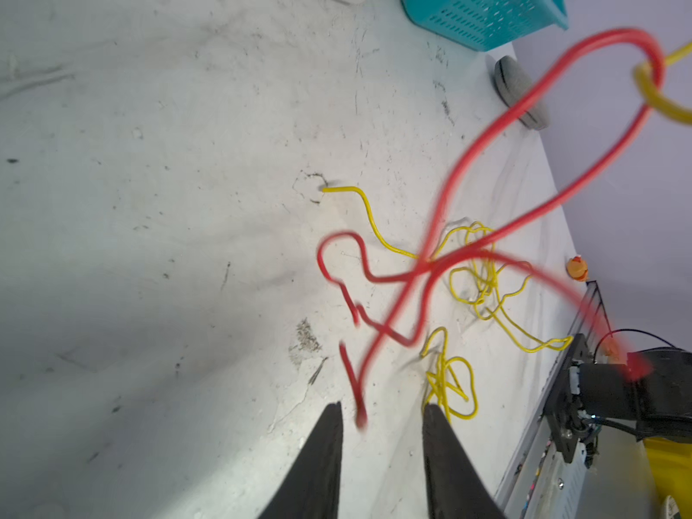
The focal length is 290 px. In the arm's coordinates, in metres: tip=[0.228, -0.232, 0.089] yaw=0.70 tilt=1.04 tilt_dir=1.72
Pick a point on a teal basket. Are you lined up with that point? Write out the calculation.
Teal basket: pixel (482, 24)
Where the gripper would land if it went straight down: (286, 407)
Gap right in the image ≈ 0.166 m
Gap up in the image ≈ 0.365 m
Image right, in the arm's axes = (cos(yaw), sin(yaw)) = (cos(0.70), sin(0.70)) = (0.765, 0.644)
Image up, in the arm's axes = (-sin(yaw), cos(yaw)) = (-0.644, 0.765)
Move = gap right × image right + gap up × image up = 0.166 × (0.765, 0.644) + 0.365 × (-0.644, 0.765) = (-0.108, 0.386) m
New position = tip + move = (0.228, -0.232) + (-0.108, 0.386) = (0.120, 0.154) m
Distance to move = √((-0.108)² + 0.386²) = 0.401 m
Lined up (within 0.02 m)? 0.401 ≥ 0.02, so no
